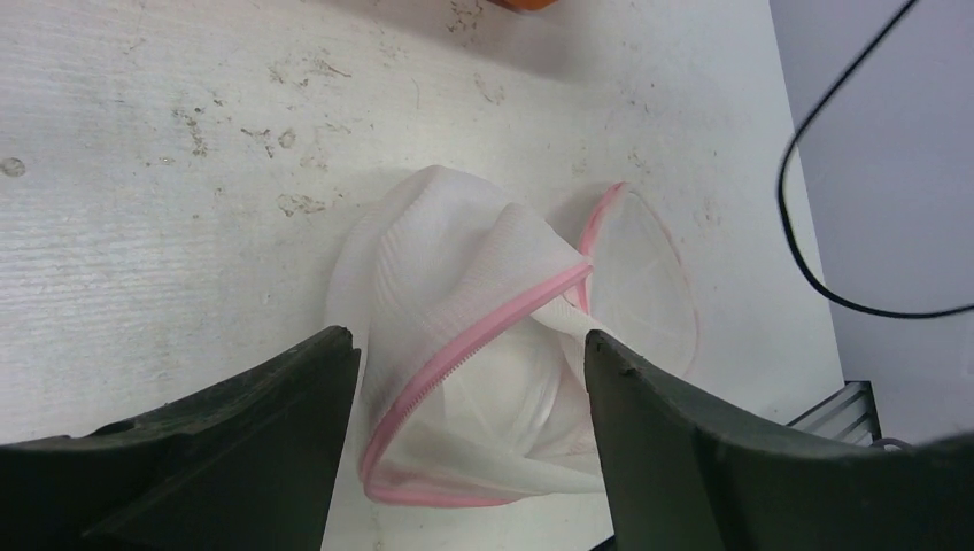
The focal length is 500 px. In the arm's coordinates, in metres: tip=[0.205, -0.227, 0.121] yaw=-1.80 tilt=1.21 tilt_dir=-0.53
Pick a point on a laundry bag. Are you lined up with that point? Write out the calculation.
Laundry bag: pixel (461, 280)
Spot straight below the gripper: (467, 338)
Offset right in the picture: about -0.004 m
Offset up in the picture: about 0.018 m
Picture right, in the arm's axes = (cos(yaw), sin(yaw)) = (cos(-1.80), sin(-1.80)) = (-0.227, -0.974)
Picture up, in the arm's axes = (-sin(yaw), cos(yaw)) = (0.974, -0.227)
Move = offset right * picture right + offset up * picture up = -0.004 * (-0.227, -0.974) + 0.018 * (0.974, -0.227) = (0.018, 0.000) m
New position = tip + move = (0.205, -0.227) + (0.018, 0.000) = (0.223, -0.227) m
Distance to move = sqrt(0.018^2 + 0.000^2) = 0.018 m
Lined up (within 0.02 m)? 0.018 < 0.02, so yes
